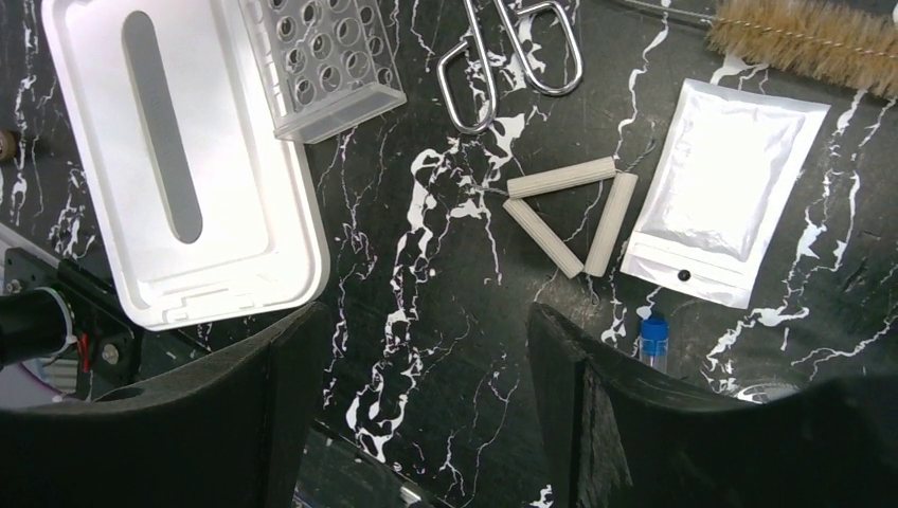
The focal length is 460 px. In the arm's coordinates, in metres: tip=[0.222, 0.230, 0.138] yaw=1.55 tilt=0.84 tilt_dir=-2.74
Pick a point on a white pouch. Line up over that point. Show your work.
White pouch: pixel (740, 137)
Spot straight below the gripper: (524, 264)
Gap right in the picture ≈ 0.103 m
Gap up in the picture ≈ 0.065 m
Picture right, in the arm's axes = (cos(yaw), sin(yaw)) = (cos(1.55), sin(1.55)) = (0.021, 1.000)
Picture up, in the arm's axes = (-sin(yaw), cos(yaw)) = (-1.000, 0.021)
Move = gap right × picture right + gap up × picture up = 0.103 × (0.021, 1.000) + 0.065 × (-1.000, 0.021) = (-0.063, 0.104) m
Target = tip + move = (0.222, 0.230) + (-0.063, 0.104) = (0.159, 0.334) m
Length of the move = √((-0.063)² + 0.104²) = 0.122 m
Lined up already (within 0.02 m)? 0.122 ≥ 0.02, so no
